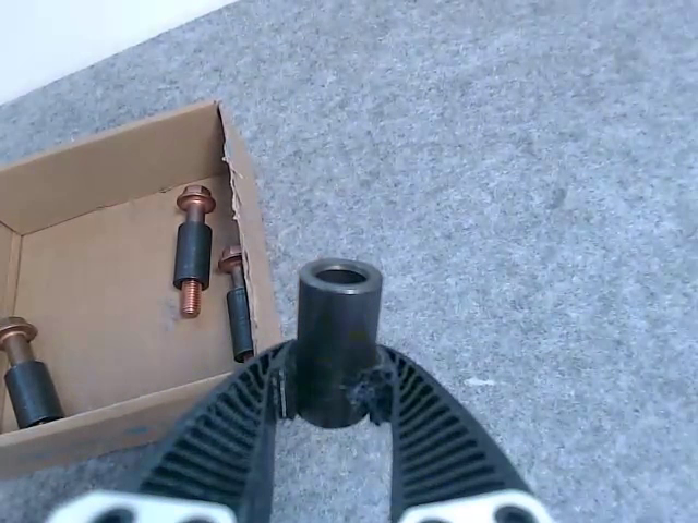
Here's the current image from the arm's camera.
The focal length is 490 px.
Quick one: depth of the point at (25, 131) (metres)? 0.353
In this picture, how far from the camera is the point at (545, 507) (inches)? 7.7
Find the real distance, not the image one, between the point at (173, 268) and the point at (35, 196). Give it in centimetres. 9.1
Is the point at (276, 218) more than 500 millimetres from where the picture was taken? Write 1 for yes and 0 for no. 0
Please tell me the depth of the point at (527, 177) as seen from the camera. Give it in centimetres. 26.2
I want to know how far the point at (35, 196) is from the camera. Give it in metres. 0.280
